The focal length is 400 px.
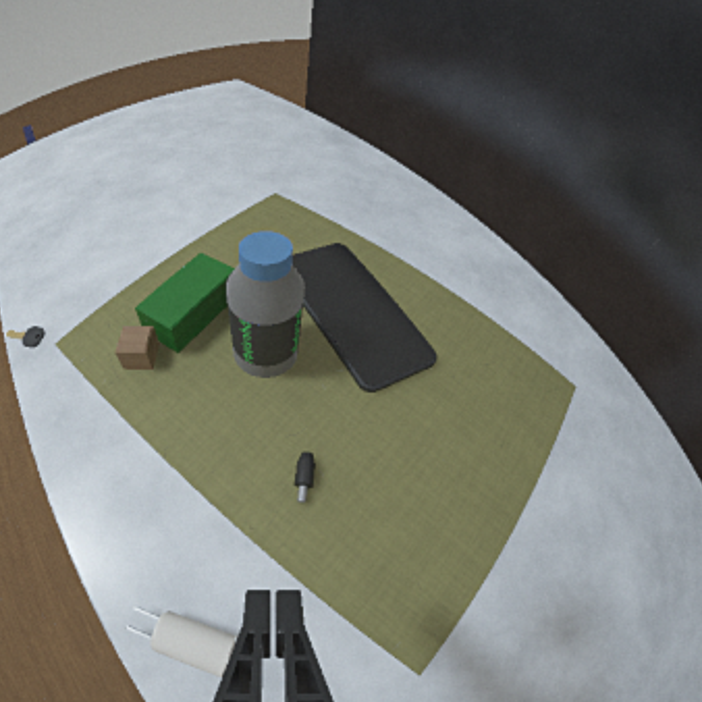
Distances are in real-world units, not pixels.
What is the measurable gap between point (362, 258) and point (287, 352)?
151 mm

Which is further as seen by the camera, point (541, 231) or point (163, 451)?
point (541, 231)

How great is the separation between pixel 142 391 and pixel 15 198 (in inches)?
16.47

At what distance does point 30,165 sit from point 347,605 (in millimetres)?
721

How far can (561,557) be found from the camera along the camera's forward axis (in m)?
0.247

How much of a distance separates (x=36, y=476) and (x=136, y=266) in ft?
2.890

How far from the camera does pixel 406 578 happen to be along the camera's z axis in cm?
21.9

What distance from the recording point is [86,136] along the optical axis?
51.3 centimetres

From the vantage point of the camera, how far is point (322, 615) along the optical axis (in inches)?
7.84

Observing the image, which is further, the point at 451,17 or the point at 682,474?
the point at 451,17

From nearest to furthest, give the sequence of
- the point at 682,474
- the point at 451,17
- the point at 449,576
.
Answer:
the point at 449,576, the point at 682,474, the point at 451,17

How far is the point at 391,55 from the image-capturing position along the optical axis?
62.6cm

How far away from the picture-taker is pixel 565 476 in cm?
28.8

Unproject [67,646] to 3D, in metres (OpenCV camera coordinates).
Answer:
(-0.639, 0.665, 0.576)

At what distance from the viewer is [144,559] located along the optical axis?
0.643 feet

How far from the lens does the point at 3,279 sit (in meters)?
0.308

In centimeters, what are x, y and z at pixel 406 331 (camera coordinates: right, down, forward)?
(4.4, -1.6, 32.4)
